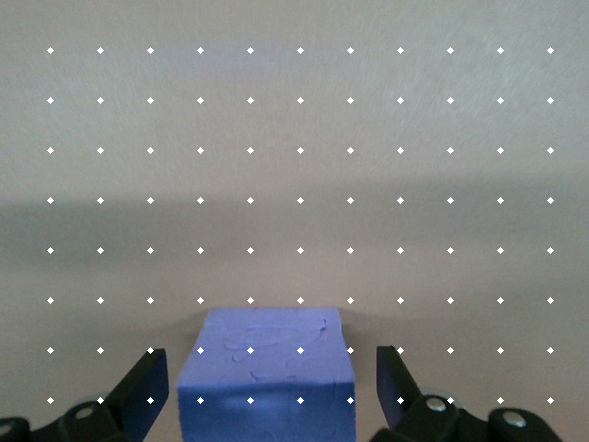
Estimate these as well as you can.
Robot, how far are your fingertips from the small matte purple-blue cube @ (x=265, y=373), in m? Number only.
0.042
